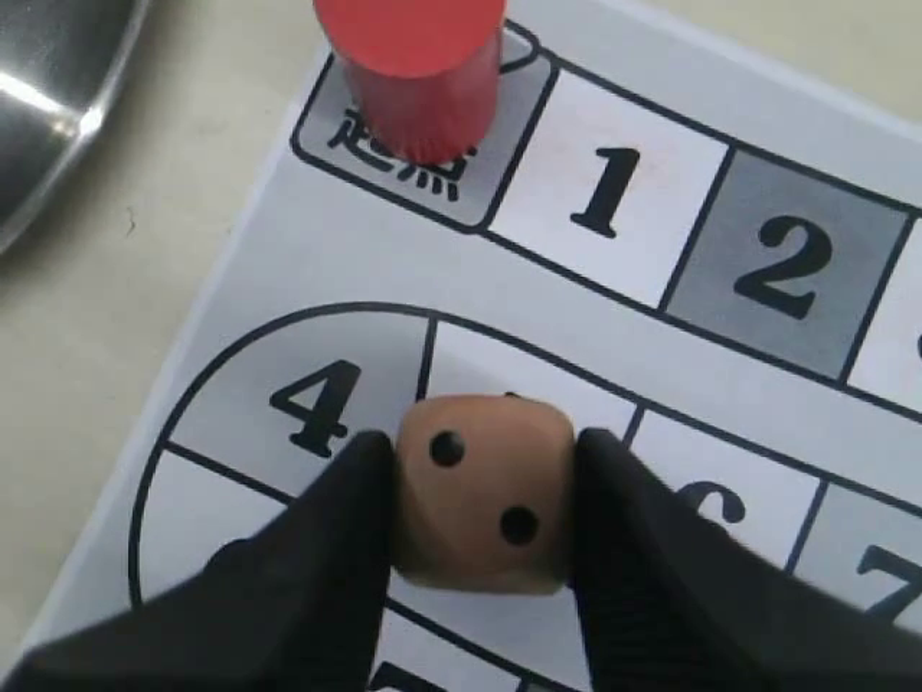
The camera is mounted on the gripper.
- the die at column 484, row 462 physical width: 3 centimeters
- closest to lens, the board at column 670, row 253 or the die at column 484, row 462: the die
